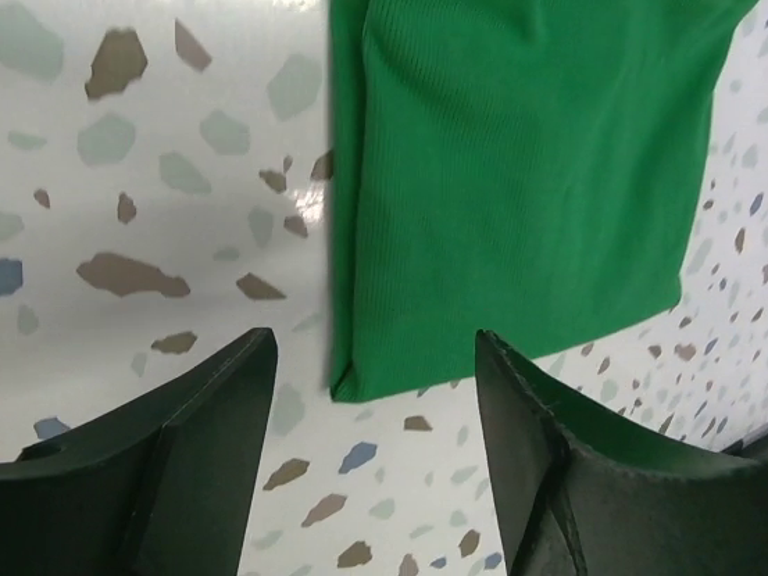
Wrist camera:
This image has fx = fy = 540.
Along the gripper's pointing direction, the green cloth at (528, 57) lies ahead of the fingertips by 9.7 cm.
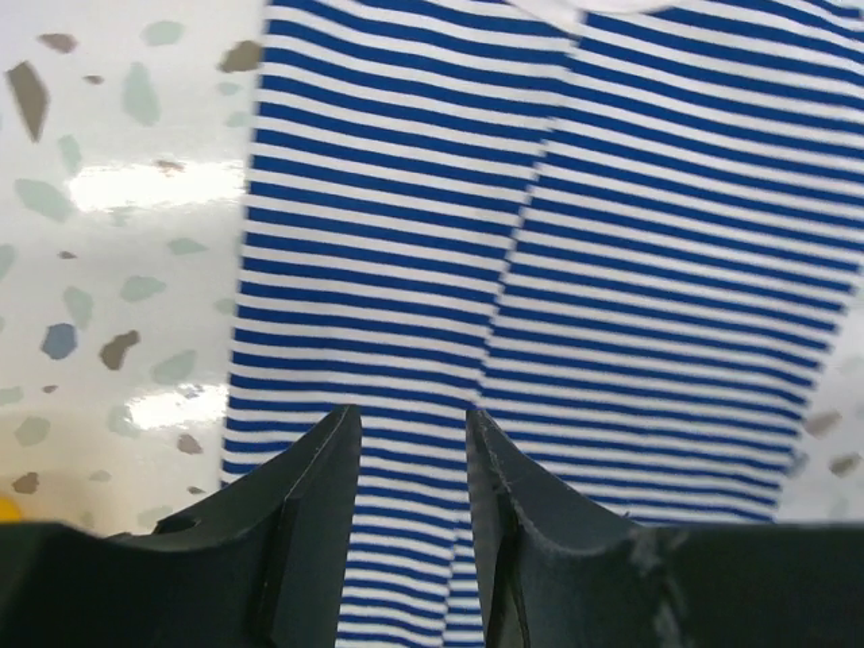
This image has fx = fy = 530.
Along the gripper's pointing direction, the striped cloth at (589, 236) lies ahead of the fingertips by 10.5 cm.
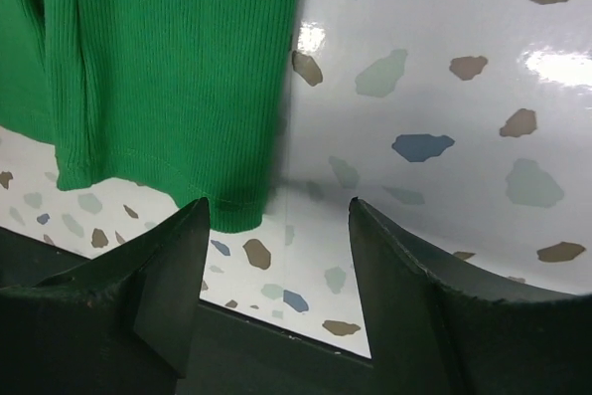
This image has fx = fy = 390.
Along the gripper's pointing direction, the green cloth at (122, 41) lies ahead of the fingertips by 5.2 cm.
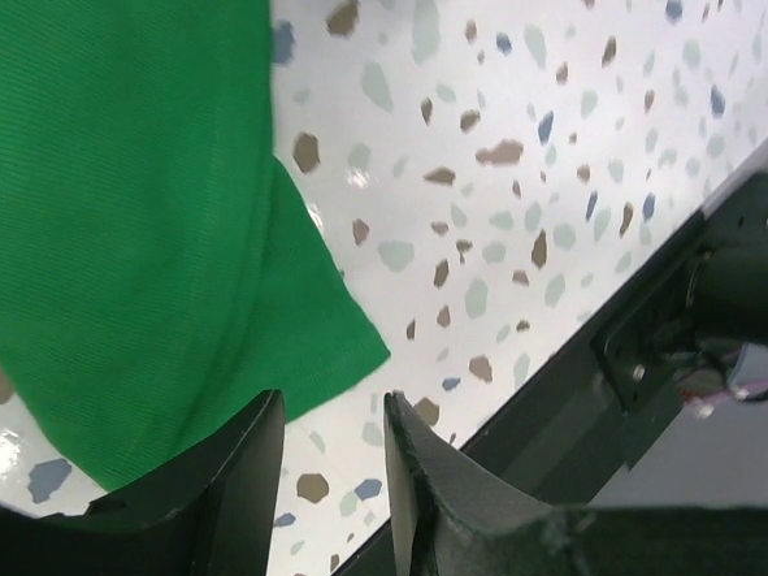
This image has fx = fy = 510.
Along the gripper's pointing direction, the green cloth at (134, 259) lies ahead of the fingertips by 4.3 cm.
